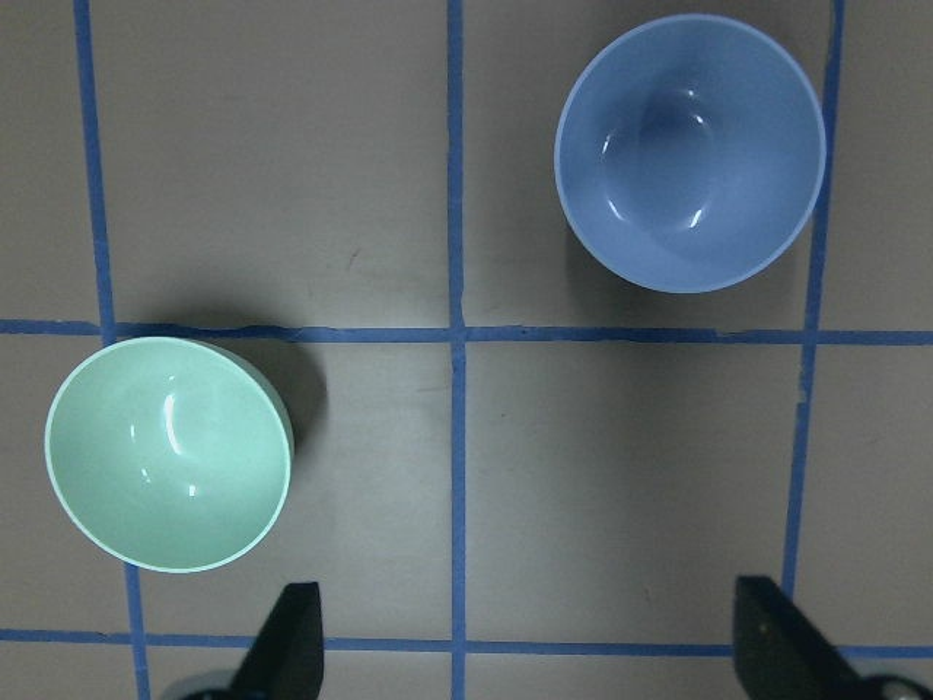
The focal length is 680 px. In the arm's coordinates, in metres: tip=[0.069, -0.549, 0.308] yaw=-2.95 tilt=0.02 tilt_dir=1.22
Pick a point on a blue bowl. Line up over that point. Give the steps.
Blue bowl: at (691, 145)
Spot straight below the gripper: (495, 377)
Error right in the picture ≈ 0.127 m
Error up in the picture ≈ 0.150 m
Picture right, in the arm's axes = (cos(yaw), sin(yaw)) = (cos(-2.95), sin(-2.95)) = (-0.982, -0.190)
Picture up, in the arm's axes = (-sin(yaw), cos(yaw)) = (0.190, -0.982)
Move = error right * picture right + error up * picture up = 0.127 * (-0.982, -0.190) + 0.150 * (0.190, -0.982) = (-0.096, -0.171) m
Target = tip + move = (0.069, -0.549) + (-0.096, -0.171) = (-0.027, -0.720) m
Distance to move = sqrt((-0.096)^2 + (-0.171)^2) = 0.196 m
Lined up before moving (within 0.02 m)? 0.196 >= 0.02, so no
